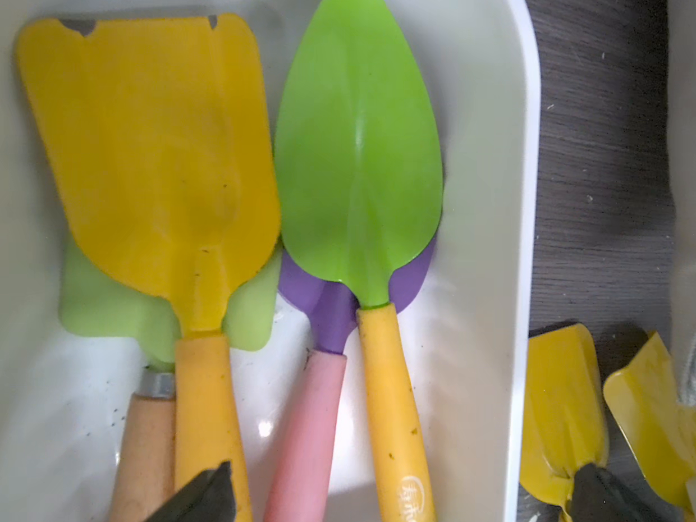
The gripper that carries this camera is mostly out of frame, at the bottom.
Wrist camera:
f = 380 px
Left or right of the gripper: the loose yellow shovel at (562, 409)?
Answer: right
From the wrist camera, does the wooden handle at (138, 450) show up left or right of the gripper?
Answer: left
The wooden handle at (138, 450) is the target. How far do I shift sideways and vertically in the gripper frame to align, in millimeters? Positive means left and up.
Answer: +89, -21
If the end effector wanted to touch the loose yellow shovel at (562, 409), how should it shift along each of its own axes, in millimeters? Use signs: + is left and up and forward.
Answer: -92, -63, +91
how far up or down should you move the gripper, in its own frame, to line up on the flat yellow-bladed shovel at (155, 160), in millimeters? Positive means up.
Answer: +65
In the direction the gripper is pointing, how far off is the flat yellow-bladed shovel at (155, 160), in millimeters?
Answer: 66
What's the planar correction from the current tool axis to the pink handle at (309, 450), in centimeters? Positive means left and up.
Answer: +3.3, -3.4
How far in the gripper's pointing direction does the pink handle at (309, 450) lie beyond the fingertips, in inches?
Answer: 1.6
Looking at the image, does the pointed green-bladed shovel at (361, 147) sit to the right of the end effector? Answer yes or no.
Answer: no
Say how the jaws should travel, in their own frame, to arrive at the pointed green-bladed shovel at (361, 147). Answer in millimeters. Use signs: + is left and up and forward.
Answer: +12, +67, +80
